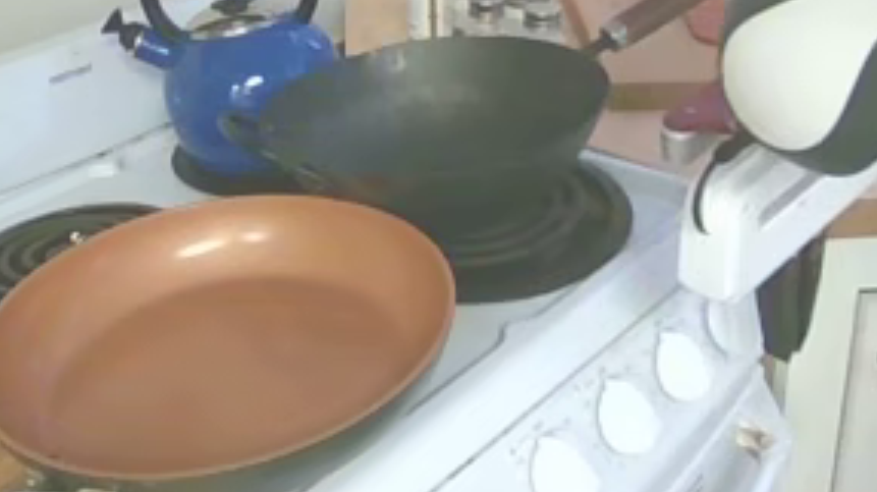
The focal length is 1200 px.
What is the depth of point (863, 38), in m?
0.50
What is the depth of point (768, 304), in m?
0.76
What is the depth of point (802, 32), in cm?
51.9
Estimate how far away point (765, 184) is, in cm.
66.1
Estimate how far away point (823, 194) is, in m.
0.71
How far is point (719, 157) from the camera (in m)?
0.65
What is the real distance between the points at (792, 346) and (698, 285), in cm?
13.2
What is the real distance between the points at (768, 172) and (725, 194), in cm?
3.0
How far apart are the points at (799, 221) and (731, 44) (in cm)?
19.9
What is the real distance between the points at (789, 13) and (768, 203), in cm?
18.7
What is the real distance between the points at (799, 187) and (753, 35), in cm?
19.4
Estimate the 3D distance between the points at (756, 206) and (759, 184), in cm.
1.3
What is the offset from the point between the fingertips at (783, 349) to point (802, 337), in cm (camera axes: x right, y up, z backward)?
0.6, 1.1, 1.4
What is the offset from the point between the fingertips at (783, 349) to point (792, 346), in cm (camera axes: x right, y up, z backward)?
-0.1, 0.6, 1.9
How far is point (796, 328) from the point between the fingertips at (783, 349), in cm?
3.1
